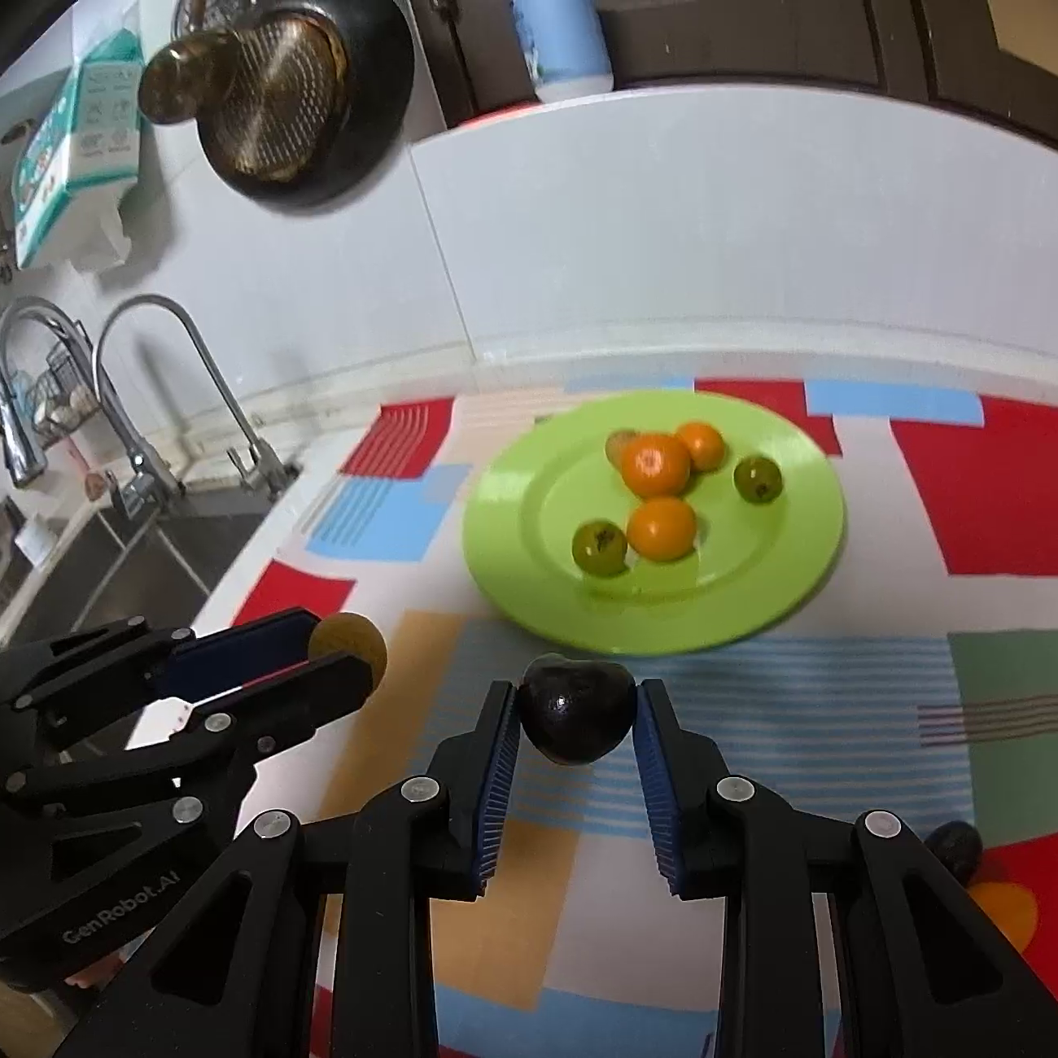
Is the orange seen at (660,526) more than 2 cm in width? Yes
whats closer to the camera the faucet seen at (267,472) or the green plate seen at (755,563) The green plate
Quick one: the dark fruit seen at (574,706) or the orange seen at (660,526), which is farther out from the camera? The orange
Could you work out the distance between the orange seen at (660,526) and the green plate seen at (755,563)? 5 cm
